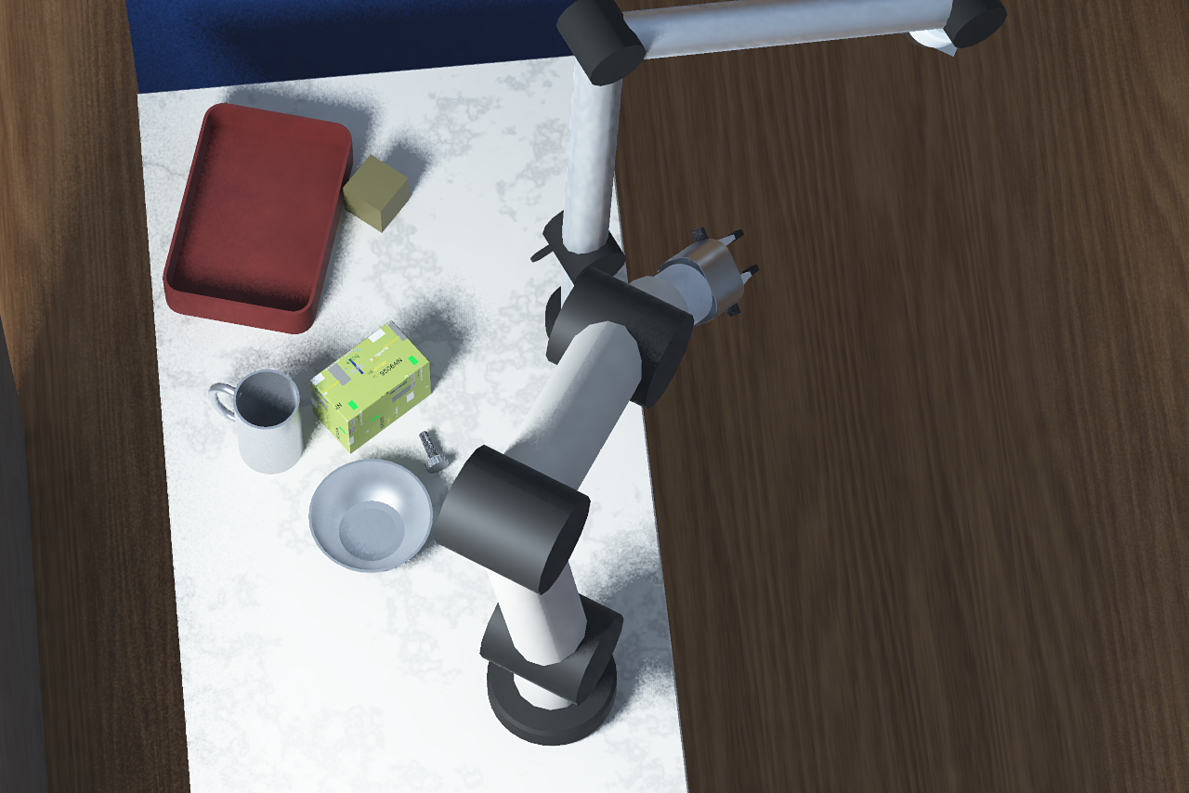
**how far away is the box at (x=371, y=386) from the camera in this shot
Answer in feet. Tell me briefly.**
18.4 feet.

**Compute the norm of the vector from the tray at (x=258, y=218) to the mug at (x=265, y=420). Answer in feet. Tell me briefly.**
They're about 0.8 feet apart.

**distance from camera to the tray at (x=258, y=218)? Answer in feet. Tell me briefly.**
18.9 feet from the camera.

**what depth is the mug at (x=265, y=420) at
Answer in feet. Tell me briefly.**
I'd say 18.6 feet.

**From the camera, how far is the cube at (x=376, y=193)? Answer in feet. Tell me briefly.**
Maybe 18.8 feet.

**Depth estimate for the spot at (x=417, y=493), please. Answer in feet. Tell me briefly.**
That's 18.4 feet.

